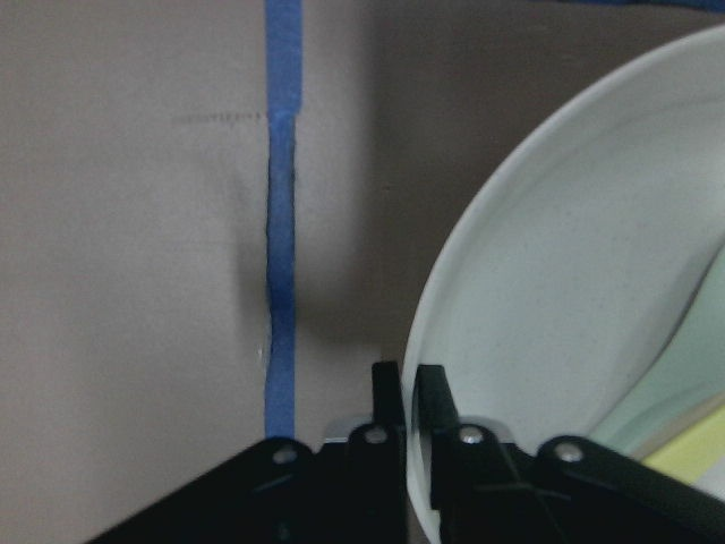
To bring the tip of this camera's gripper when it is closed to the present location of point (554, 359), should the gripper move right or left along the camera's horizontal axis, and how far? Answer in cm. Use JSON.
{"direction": "right", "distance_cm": 5.0}

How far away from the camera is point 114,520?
0.637 ft

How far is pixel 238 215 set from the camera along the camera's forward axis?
164 mm

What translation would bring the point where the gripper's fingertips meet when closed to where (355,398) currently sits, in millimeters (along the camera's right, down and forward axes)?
(-17, 6, 27)

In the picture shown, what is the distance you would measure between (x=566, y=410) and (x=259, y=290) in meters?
0.113

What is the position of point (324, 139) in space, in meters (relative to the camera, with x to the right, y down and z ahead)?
(-0.014, -0.039, 0.159)

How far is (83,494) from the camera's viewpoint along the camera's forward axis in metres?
0.190

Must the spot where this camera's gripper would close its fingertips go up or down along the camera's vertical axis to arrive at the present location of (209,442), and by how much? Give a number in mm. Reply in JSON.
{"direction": "down", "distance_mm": 22}

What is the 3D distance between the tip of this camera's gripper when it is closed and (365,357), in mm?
27

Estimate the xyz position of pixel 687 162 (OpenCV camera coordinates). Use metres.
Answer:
(0.093, -0.032, 0.156)

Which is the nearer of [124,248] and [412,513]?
[124,248]

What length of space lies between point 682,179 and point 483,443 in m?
0.106

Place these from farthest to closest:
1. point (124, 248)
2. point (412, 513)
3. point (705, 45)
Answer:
point (412, 513), point (124, 248), point (705, 45)

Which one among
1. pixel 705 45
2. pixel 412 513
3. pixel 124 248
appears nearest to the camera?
pixel 705 45

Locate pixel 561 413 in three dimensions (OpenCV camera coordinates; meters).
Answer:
(0.066, 0.049, 0.183)

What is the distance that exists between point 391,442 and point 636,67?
116mm

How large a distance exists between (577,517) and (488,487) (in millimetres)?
19

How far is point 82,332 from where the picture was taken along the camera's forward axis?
0.564 feet

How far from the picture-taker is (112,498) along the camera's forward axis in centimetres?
19.1

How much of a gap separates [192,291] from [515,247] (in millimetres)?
103

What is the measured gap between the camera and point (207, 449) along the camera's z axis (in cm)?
18.8

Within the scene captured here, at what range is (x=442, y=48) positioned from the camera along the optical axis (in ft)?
0.504

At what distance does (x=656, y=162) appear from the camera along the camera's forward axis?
0.508ft

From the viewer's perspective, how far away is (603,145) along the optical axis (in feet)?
0.492

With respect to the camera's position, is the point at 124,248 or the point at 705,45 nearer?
the point at 705,45

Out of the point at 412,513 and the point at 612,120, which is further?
the point at 412,513
